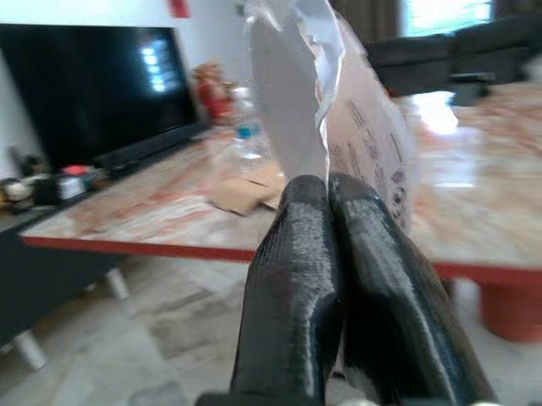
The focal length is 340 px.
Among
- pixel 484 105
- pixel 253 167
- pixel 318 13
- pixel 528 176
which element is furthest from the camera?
pixel 484 105

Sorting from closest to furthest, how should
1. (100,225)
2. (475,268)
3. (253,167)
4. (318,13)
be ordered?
(318,13), (475,268), (100,225), (253,167)

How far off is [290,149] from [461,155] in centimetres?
42.7

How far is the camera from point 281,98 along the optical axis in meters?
0.13

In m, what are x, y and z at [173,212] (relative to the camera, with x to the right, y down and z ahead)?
(-0.133, 0.019, 0.472)

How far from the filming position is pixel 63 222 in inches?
20.67

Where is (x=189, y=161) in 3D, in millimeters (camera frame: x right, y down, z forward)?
(-175, -80, 741)

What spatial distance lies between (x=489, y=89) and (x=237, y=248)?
2.648ft

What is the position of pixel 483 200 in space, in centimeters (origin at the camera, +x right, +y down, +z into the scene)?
(21.4, 0.2, 34.4)

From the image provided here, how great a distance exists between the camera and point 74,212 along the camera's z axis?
22.12 inches

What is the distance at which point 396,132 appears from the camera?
0.12 metres

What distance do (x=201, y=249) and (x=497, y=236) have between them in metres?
0.28

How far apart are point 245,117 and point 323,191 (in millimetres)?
587

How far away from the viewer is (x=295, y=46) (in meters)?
0.11

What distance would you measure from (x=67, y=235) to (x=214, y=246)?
0.806 feet

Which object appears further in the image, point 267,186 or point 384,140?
point 267,186

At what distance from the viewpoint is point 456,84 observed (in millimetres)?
819

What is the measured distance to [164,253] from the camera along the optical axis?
391 mm

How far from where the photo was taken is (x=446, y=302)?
0.207ft

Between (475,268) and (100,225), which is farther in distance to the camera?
(100,225)

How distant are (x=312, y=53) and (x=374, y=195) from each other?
0.06 metres

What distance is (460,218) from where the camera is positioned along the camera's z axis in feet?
1.05

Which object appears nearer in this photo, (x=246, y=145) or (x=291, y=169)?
(x=291, y=169)
